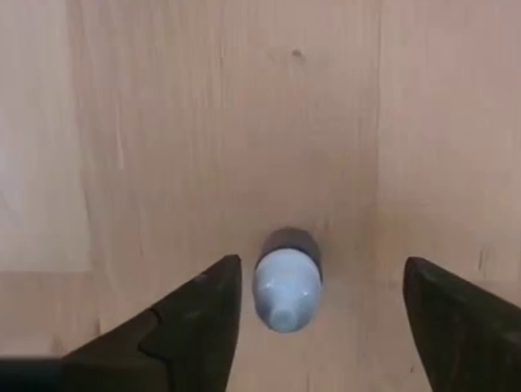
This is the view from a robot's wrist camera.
<question>What's the z-distance of the small pale-capped bottle at (287, 281) from the camera (millimetres)?</question>
<answer>93 mm</answer>
<question>how much left or right till im lined up with the small pale-capped bottle at (287, 281)
Measure in millimetres.</question>
<answer>left: 11 mm</answer>
